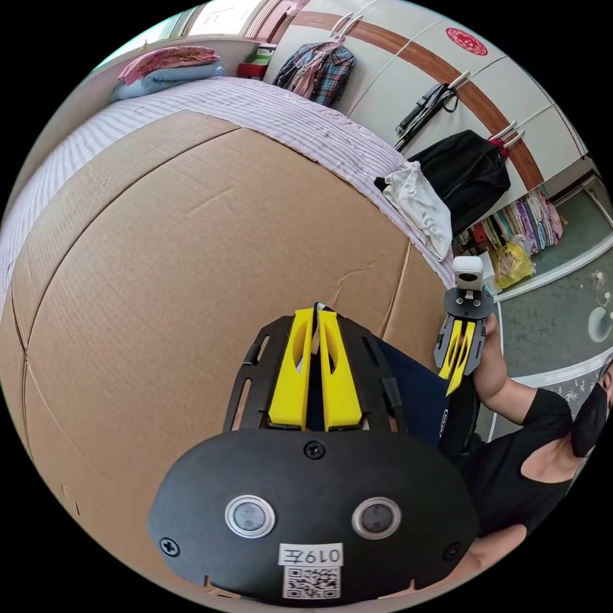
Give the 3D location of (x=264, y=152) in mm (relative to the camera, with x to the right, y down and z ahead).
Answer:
(-103, -354, 301)

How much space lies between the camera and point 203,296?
19.9cm

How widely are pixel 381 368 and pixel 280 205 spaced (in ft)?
0.985

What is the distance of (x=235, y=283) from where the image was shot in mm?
219

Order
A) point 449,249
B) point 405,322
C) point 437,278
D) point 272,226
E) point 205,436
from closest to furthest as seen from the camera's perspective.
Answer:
point 205,436
point 272,226
point 405,322
point 437,278
point 449,249

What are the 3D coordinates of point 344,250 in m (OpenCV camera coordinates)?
(0.061, -0.107, 0.303)

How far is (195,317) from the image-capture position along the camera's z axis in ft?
0.623

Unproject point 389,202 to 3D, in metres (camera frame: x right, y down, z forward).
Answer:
(0.244, -0.334, 0.464)

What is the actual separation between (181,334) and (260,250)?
6.06 inches

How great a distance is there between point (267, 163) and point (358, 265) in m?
0.286

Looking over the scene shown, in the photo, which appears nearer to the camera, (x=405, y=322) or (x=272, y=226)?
(x=272, y=226)

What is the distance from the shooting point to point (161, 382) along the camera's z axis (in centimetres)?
15.5

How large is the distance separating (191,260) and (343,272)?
0.757ft

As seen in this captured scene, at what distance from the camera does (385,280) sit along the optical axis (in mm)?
329

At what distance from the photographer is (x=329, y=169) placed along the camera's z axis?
357 millimetres

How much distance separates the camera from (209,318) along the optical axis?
0.196m

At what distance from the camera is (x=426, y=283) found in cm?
40.6

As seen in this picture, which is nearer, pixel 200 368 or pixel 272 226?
pixel 200 368

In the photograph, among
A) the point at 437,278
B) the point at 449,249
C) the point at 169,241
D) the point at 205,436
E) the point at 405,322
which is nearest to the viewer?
the point at 205,436

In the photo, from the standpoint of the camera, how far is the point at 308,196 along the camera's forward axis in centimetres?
30.7

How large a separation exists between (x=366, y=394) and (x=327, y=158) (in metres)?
0.607

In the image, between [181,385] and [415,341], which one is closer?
[181,385]

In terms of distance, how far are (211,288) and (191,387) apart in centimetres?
12.1
